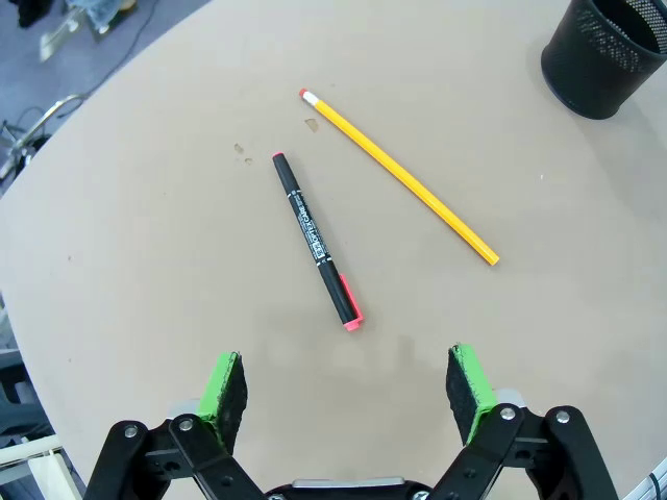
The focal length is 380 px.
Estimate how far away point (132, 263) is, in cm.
27.9
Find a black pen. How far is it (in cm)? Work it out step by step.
Pixel: (315, 240)
Opposite edges: (274, 157), (356, 329)
Span in pixels = sqrt((356 - 274)**2 + (329 - 157)**2) = 191 px
Physical span ~ 13.2 cm
Distance = focal length * physical span / span in pixels = 380 * 13.2 / 191 = 26.3 cm
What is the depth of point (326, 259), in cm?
24.6
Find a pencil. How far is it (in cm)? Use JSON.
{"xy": [401, 177], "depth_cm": 24.9}
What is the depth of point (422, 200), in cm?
24.7
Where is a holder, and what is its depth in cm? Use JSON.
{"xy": [604, 57], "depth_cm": 16.9}
